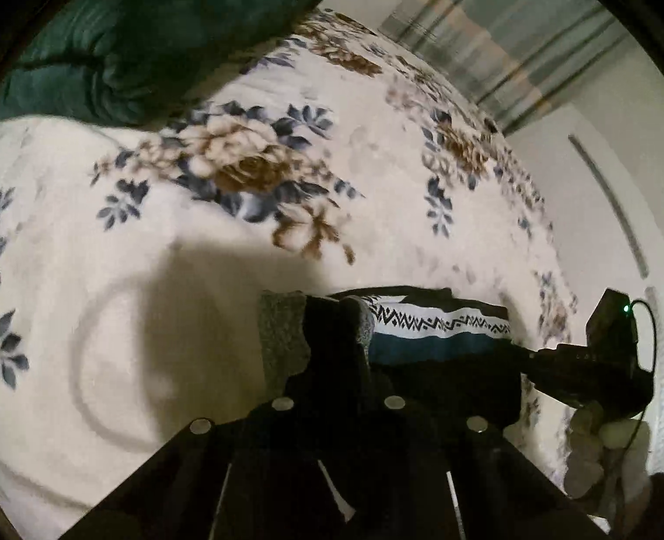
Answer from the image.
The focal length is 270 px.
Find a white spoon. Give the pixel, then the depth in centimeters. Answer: White spoon not found.
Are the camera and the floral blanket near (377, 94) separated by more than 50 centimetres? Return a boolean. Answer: False
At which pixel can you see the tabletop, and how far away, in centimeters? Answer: Can't see any tabletop.
